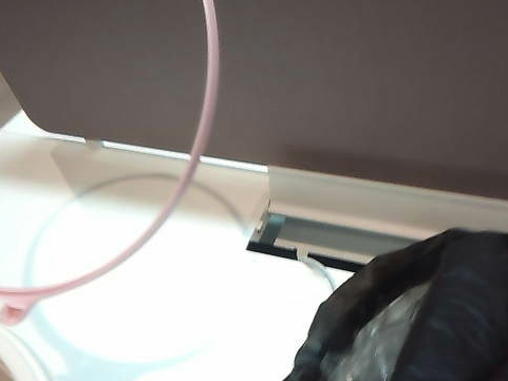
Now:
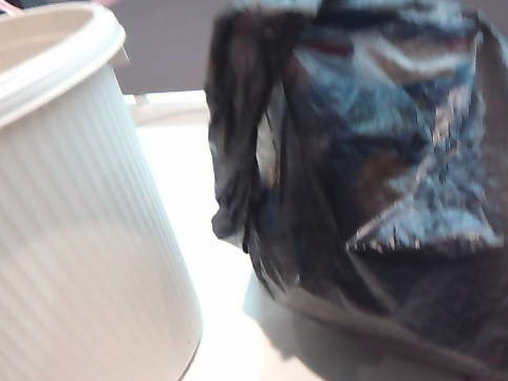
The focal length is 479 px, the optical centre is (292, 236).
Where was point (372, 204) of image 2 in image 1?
out of view
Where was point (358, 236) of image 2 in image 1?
out of view
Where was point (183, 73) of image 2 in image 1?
[151, 135]
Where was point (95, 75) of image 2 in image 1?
out of view
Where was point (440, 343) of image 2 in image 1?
out of view
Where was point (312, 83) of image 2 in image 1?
out of view
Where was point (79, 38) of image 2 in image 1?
out of view
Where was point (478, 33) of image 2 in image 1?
out of view
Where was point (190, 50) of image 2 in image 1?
[161, 116]
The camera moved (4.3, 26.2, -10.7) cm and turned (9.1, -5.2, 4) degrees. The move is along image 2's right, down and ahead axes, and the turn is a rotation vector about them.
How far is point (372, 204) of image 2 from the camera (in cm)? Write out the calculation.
Same point in image 1: out of view, so can't triangulate
Depth by eye ≈ 21.6 cm
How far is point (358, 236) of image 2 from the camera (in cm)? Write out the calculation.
Same point in image 1: out of view, so can't triangulate
Depth by eye ≈ 21.4 cm
